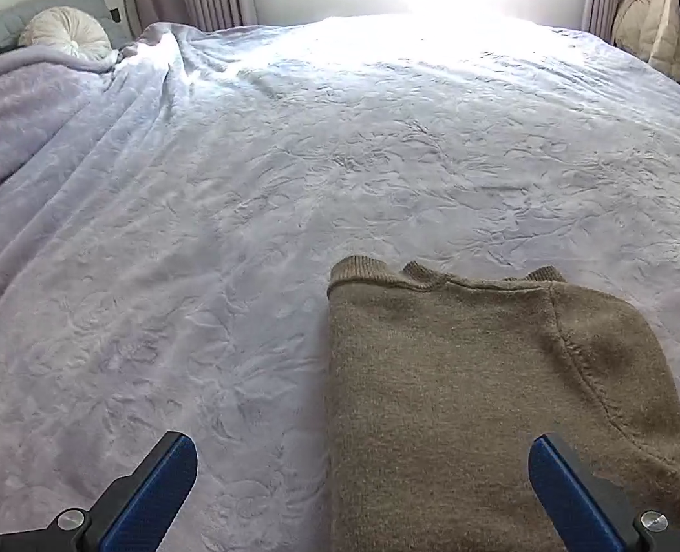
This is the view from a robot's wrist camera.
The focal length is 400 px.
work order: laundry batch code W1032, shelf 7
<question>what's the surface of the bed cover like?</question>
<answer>it looks soft and plush, with a crinkled, embossed pattern all over.</answer>
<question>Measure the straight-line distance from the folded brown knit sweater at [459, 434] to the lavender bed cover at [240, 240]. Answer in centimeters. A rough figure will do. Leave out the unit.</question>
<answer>28</answer>
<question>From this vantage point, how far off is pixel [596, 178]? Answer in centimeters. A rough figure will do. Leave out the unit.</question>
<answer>40</answer>
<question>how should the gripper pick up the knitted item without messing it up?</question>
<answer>pinch a folded edge gently and lift slowly</answer>
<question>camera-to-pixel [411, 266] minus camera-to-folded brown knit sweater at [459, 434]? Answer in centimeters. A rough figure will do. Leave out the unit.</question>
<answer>12</answer>
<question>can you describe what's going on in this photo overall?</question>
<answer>a folded brown knit garment is lying on a bed with a pale, purplish-grey cover. the two fingers of a gripper reach in from the bottom corners, and bright light falls across the far end of the bed. there are round, pleated cushions and some curtains in the background.</answer>
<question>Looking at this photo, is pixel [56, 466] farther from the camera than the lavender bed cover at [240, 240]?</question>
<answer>No.</answer>
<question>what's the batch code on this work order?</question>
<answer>the laundry batch code is W1032.</answer>
